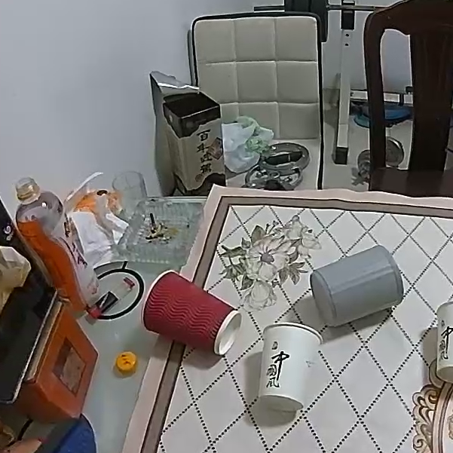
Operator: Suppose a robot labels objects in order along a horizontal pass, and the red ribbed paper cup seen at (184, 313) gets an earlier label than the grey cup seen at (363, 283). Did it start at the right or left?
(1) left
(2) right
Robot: (1)
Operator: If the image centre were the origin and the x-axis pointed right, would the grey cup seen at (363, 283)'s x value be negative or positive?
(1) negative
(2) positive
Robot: (2)
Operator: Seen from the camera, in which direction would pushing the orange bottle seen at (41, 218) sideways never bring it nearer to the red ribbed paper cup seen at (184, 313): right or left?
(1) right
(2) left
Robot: (2)
